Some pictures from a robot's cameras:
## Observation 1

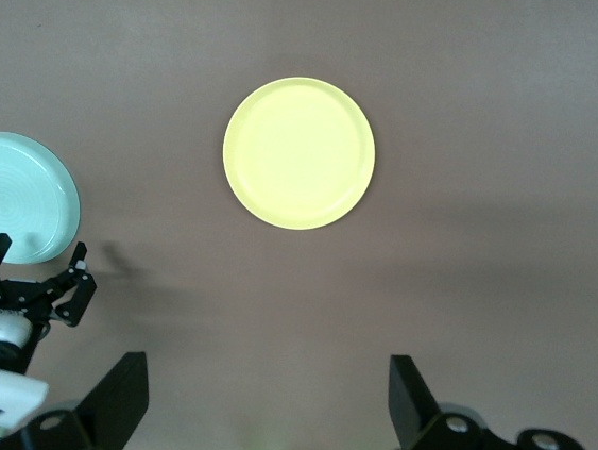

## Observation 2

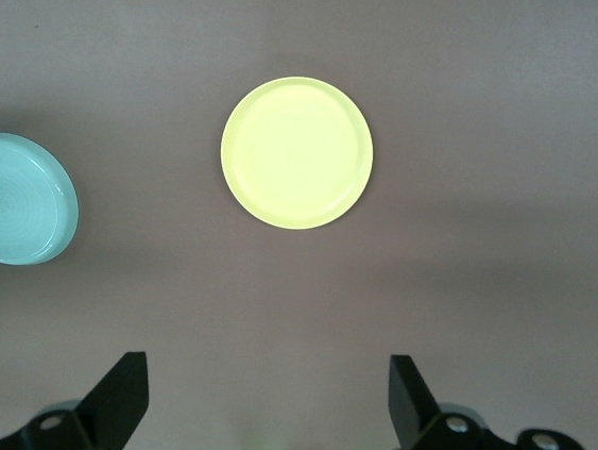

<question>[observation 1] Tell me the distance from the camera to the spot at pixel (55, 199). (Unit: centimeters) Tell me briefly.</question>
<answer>It's roughly 51.5 cm from the lens.</answer>
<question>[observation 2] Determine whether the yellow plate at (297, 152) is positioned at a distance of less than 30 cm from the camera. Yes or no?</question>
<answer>No</answer>
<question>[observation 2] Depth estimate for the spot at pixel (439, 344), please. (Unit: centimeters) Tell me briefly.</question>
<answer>It's 57.5 cm away.</answer>
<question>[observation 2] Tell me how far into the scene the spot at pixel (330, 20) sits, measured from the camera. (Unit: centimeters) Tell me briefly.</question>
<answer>The depth is 47.3 cm.</answer>
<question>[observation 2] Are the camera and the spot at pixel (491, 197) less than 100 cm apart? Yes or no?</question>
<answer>Yes</answer>
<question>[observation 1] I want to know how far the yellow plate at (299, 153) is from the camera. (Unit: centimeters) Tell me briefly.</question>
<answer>It's about 51.4 cm away.</answer>
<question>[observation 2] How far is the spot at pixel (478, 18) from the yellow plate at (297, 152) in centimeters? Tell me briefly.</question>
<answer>It comes to 26.0 cm.</answer>
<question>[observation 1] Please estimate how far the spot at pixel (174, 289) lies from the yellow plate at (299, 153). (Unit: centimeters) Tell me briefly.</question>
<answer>About 25.6 cm apart.</answer>
